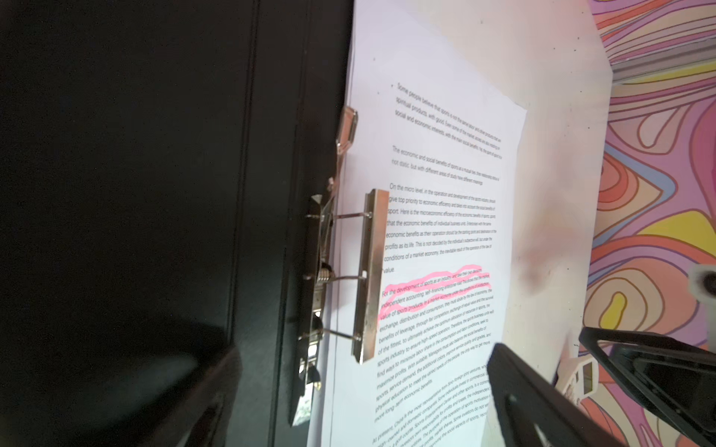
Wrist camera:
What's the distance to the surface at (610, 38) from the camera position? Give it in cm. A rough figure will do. 49
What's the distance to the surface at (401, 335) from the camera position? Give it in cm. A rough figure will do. 16
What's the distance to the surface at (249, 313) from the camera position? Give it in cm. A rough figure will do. 10
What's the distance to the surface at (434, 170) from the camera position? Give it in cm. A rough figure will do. 17
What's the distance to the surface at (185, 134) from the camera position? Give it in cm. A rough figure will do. 8
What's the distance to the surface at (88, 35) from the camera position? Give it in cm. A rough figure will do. 7
